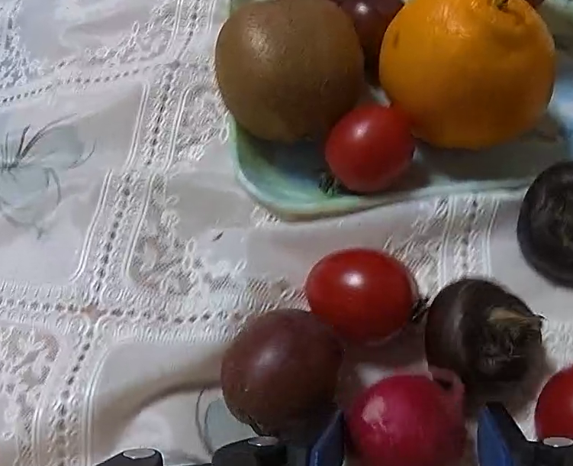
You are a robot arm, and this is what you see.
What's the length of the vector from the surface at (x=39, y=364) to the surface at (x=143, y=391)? 4.0 cm
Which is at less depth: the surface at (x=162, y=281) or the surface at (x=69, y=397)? the surface at (x=69, y=397)
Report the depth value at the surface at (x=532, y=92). 18.9 cm
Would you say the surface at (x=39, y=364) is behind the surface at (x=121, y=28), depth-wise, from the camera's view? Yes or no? no
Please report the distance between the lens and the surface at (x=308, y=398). 15.5 cm
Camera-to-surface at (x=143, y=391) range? 17.0 cm
